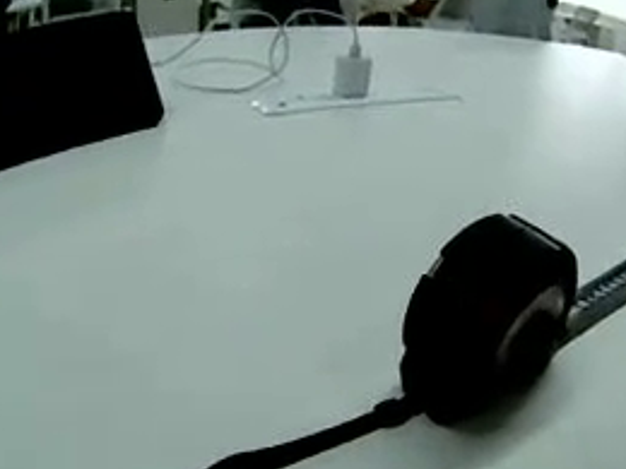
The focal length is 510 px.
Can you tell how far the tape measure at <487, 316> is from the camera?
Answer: Close to 18.7 centimeters.
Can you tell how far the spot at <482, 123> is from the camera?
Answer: Close to 60.0 centimeters.
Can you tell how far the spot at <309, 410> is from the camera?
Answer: Close to 22.4 centimeters.
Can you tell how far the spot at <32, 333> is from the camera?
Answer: Close to 25.6 centimeters.
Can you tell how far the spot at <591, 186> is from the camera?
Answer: Close to 46.3 centimeters.
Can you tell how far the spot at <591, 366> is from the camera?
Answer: Close to 24.7 centimeters.
